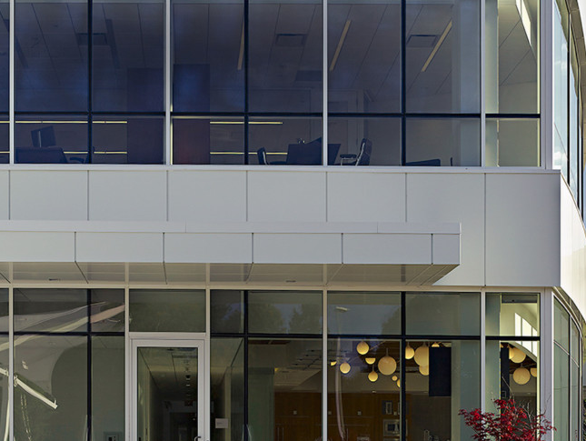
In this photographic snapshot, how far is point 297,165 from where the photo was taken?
1645cm

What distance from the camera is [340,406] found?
1641cm

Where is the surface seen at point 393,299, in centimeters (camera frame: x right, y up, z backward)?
(164, -128, -1659)

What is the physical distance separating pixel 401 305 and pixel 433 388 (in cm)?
142

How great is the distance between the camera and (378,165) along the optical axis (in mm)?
16447

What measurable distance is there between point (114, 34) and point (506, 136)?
6618mm

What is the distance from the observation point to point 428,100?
54.3 feet

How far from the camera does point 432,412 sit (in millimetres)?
16285

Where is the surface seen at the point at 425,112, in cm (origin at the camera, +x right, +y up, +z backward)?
(215, 175, -1652)

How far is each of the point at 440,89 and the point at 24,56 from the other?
6.80 meters

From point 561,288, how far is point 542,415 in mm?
2241

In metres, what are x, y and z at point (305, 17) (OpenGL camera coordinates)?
(0.21, 3.33, -16.78)

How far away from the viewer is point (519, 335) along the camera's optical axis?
1663 centimetres

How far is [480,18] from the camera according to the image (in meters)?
16.7

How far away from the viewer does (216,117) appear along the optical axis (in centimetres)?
1658

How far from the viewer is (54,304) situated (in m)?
16.8

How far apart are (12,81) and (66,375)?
15.8ft

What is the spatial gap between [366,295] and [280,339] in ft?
5.17
